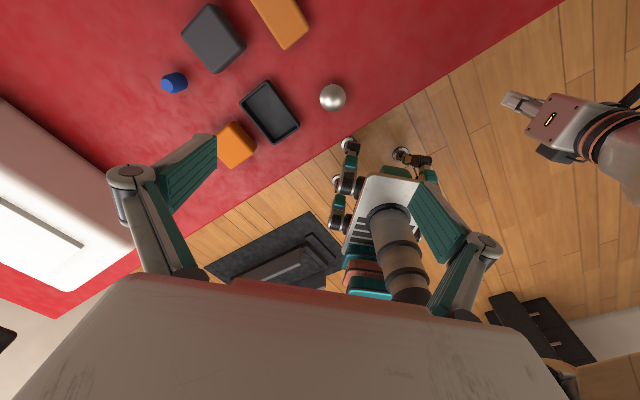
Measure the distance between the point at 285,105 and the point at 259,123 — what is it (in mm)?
84

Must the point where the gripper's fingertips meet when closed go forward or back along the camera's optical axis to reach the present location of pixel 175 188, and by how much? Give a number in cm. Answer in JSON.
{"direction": "back", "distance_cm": 5.5}

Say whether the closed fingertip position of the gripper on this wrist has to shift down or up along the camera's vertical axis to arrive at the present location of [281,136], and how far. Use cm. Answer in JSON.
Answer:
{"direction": "up", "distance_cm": 14.7}

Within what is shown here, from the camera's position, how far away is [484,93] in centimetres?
124.8

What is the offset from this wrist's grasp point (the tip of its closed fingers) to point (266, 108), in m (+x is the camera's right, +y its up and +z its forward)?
(-0.132, 0.206, 0.411)

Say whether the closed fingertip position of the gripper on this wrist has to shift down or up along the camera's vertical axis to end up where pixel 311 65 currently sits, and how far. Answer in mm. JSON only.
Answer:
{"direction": "up", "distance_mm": 283}

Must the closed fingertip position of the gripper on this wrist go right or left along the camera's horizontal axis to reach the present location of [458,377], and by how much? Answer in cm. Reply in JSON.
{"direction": "right", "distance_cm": 2.7}

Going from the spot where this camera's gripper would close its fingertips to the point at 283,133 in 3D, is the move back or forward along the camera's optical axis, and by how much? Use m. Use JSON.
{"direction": "forward", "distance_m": 0.446}

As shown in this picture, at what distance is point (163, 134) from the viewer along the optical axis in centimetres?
63.5

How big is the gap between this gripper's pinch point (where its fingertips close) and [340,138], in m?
0.482

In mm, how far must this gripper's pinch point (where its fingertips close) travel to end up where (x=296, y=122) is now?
446

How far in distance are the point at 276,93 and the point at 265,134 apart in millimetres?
103

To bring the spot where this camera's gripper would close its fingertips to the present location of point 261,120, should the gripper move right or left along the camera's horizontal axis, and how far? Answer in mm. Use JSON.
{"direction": "left", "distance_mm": 148}

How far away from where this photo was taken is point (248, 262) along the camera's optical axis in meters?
2.079

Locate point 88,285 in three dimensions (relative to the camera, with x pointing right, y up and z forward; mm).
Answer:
(-1034, -382, 1057)

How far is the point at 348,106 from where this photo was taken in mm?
580

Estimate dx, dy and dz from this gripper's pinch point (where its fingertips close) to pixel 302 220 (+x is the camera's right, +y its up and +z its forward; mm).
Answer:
(-132, -173, 1607)

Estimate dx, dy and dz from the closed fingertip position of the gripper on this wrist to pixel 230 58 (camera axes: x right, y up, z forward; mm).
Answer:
(-184, 272, 315)

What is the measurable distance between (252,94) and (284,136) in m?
0.119

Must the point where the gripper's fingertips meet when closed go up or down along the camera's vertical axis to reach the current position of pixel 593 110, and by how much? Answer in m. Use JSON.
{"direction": "up", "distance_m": 0.087}
